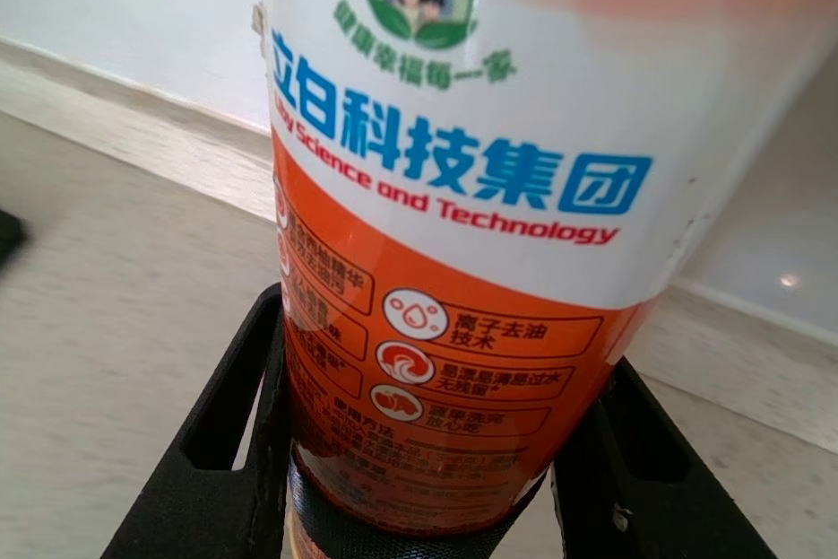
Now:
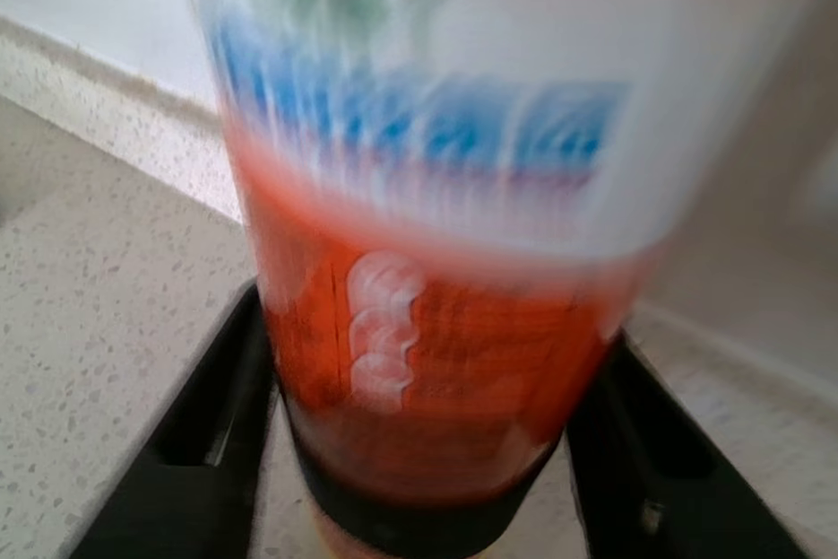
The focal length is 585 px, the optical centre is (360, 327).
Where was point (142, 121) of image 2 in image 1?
[153, 132]
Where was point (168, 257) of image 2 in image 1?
[197, 257]
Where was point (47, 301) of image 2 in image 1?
[97, 312]
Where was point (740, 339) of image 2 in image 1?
[709, 287]
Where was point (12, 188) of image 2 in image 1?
[35, 206]
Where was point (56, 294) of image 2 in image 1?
[104, 305]
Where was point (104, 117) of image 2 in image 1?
[111, 128]
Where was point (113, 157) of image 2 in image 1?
[123, 164]
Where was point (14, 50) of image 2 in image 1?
[10, 69]
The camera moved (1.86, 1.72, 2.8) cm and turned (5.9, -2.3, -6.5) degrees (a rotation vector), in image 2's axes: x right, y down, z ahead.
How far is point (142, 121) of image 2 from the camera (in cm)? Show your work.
In image 1: (153, 132)
Lens distortion: small
Without the rotation = (153, 132) rotated by (-5.9, 2.3, 6.5) degrees = (204, 179)
Shift in x = 204 − 142 = 62 px
Pixels from centre = 204 − 360 = -156 px
Depth = (focal length × move right − pixels from centre × move ahead) / shift = (585 × 1.86 − (-156) × 2.8) / 62 = (1088.1 − (-436.8)) / 62 = 1524.9 / 62 = 24.6 cm
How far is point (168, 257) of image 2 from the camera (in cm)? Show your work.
In image 1: (197, 257)
Lens distortion: small
Without the rotation = (197, 257) rotated by (-5.9, 2.3, 6.5) degrees = (229, 302)
Shift in x = 229 − 168 = 61 px
Pixels from centre = 229 − 360 = -131 px
Depth = (focal length × move right − pixels from centre × move ahead) / shift = (585 × 1.86 − (-131) × 2.8) / 61 = (1088.1 − (-366.8)) / 61 = 1454.9 / 61 = 23.9 cm
